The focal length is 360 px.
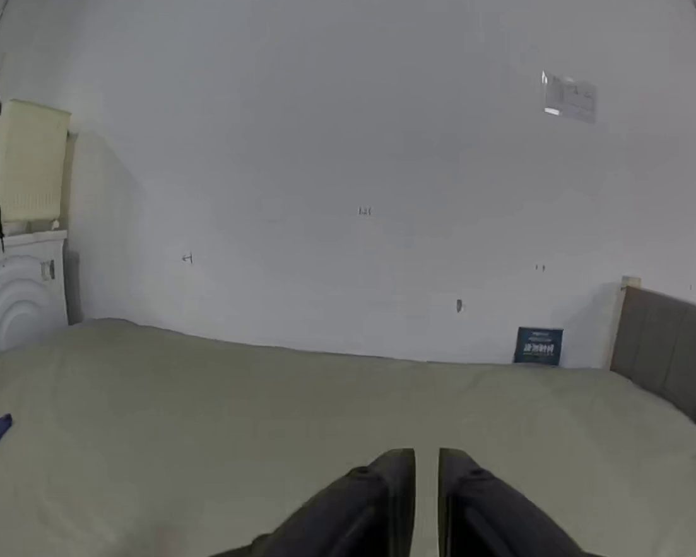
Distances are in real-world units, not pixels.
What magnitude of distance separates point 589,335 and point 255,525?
1223mm

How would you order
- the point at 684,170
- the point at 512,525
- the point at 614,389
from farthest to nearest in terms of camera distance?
the point at 684,170 → the point at 614,389 → the point at 512,525

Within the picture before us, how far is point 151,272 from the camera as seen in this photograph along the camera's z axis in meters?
1.28

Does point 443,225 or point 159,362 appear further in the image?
point 443,225

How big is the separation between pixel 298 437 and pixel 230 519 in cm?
24.6

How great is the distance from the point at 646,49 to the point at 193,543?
6.426 ft

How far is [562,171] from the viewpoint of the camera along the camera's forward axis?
1.03 metres

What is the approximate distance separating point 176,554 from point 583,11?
1868 mm

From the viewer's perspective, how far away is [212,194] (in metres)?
1.21

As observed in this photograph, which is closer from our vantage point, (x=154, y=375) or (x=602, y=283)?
(x=154, y=375)

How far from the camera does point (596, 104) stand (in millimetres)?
978

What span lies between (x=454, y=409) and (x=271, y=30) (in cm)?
136.1

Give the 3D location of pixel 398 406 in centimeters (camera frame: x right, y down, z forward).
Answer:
(11.1, 29.8, 79.7)

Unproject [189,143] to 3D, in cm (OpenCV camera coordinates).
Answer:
(-59.6, -48.4, 119.8)

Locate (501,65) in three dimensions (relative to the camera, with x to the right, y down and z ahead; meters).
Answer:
(0.489, -0.748, 1.017)

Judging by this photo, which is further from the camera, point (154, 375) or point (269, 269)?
point (269, 269)

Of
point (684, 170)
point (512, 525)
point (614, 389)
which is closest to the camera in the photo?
point (512, 525)

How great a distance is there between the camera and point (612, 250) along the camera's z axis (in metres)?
1.03

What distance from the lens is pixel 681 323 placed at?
65.6 centimetres

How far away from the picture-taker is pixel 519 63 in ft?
3.30

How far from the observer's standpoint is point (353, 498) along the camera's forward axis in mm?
74

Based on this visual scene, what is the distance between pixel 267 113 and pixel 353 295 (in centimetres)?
69.0

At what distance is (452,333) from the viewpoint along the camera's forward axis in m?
1.16
